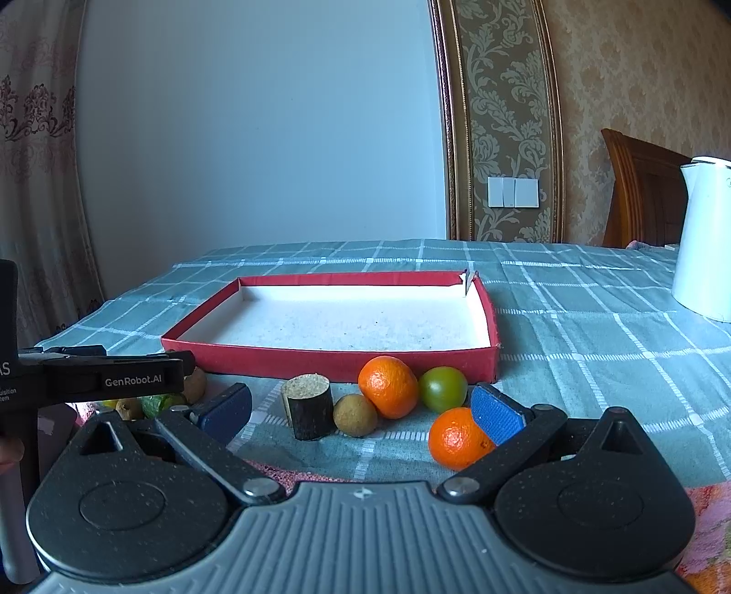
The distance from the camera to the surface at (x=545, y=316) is 36.0 cm.
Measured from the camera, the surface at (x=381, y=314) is 39.4 cm away.
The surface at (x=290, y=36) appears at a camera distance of 76.7 cm.
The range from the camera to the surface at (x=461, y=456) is 16.6 cm.
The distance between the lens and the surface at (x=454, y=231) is 93.3 cm.
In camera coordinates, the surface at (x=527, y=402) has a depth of 23.2 cm.
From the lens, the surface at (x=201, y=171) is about 91.2 cm away.
